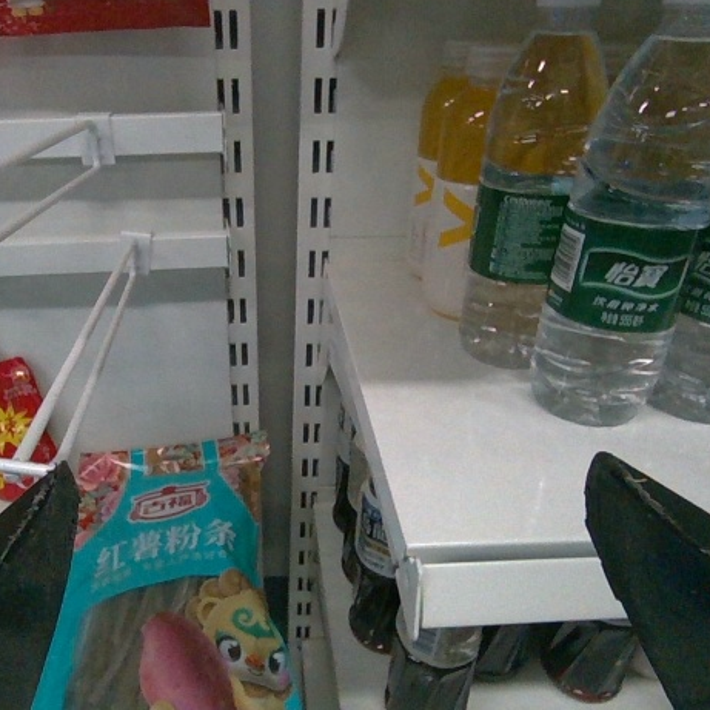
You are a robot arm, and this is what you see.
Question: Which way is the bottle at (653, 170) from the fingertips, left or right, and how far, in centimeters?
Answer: The side offset from the fingertips to the bottle at (653, 170) works out to 16.5 centimeters to the right.

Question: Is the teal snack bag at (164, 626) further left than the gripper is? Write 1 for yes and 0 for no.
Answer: 1

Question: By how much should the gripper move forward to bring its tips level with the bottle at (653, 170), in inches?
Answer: In the gripper's forward direction, the gap from the tips to the bottle at (653, 170) measures 8.2 inches.

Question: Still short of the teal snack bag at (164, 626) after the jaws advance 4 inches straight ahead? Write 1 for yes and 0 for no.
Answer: 1

